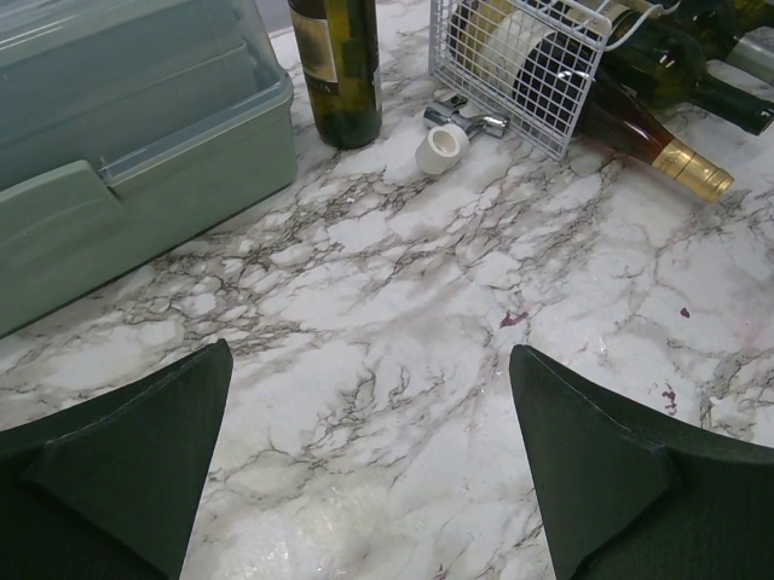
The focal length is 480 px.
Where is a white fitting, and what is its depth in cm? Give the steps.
Pixel: (444, 145)
Edge pixels: (421, 168), (461, 128)
Span in the image = sqrt((461 - 421)**2 + (168 - 128)**2) = 57 px
Physical span ~ 5.7 cm
Distance from the camera = focal length * physical span / span in the image = 480 * 5.7 / 57 = 48.0 cm
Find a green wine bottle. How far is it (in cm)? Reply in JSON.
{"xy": [334, 29], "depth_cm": 39.3}
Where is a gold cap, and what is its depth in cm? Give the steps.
Pixel: (679, 160)
Edge pixels: (663, 151), (723, 191)
Span in the image = sqrt((723 - 663)**2 + (191 - 151)**2) = 72 px
Physical span ~ 6.2 cm
Distance from the camera = focal length * physical span / span in the image = 480 * 6.2 / 72 = 41.3 cm
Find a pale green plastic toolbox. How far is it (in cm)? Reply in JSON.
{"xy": [146, 129], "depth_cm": 35.3}
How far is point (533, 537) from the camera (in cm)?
32.2
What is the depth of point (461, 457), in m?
0.35
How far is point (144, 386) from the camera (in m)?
0.11
